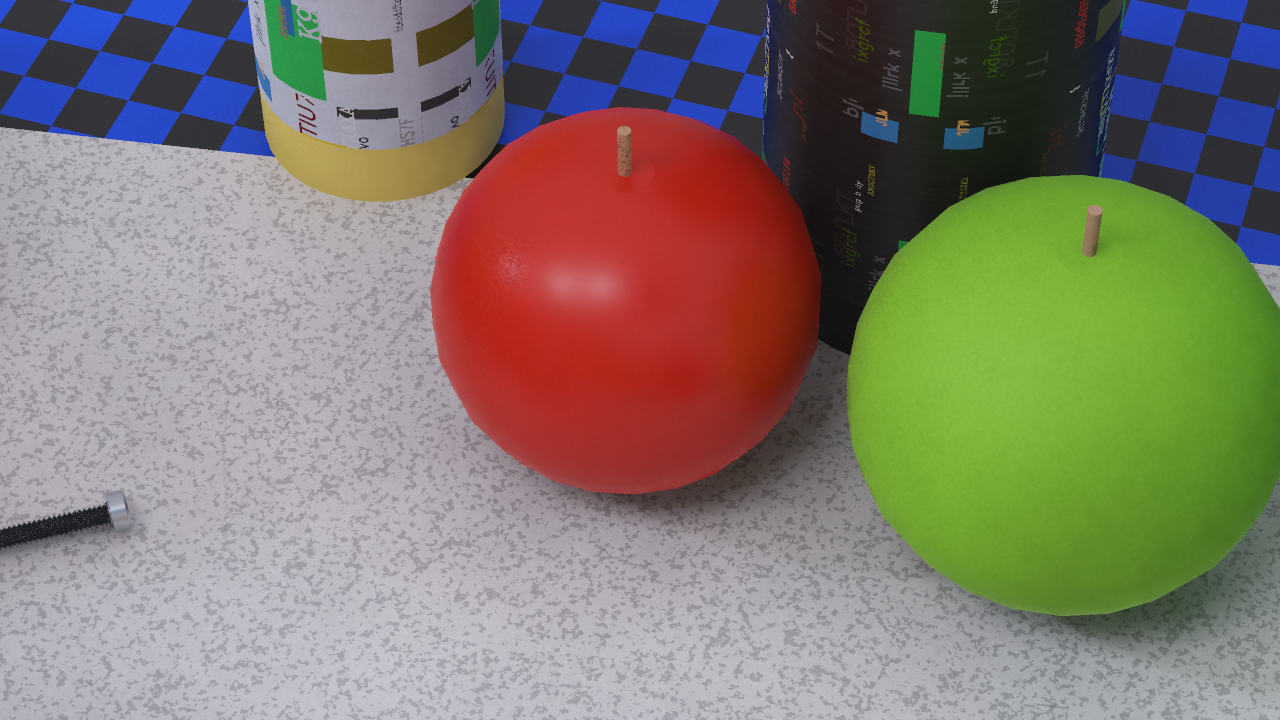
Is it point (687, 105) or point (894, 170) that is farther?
point (687, 105)

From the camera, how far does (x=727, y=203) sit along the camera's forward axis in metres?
0.58

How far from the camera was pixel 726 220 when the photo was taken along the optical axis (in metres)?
0.57

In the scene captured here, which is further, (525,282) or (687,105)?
(687,105)

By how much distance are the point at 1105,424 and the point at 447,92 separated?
17.2 centimetres

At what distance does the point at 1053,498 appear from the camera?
54.6 centimetres

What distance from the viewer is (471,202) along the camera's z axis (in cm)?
58.7

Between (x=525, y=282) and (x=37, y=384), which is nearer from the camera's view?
(x=525, y=282)

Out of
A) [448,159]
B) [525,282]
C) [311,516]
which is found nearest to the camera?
[525,282]

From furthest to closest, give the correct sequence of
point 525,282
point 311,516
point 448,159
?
point 448,159
point 311,516
point 525,282

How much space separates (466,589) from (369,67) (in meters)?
0.11

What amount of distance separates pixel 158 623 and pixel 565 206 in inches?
4.27

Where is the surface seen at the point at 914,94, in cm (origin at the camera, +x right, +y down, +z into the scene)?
(4.9, -4.8, 58.0)

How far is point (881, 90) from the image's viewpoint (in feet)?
1.91

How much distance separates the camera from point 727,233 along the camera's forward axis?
0.57 m

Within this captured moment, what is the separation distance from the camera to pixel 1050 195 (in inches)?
22.27

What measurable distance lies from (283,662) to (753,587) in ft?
0.29

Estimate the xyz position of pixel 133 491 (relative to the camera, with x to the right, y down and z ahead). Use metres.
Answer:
(-0.096, 0.025, 0.615)

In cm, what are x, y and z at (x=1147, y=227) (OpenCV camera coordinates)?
(8.8, -2.3, 55.9)

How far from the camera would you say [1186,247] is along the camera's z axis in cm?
55.8

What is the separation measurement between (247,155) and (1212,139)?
0.20 metres

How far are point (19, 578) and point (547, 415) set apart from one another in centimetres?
10.6

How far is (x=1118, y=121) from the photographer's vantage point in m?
0.68
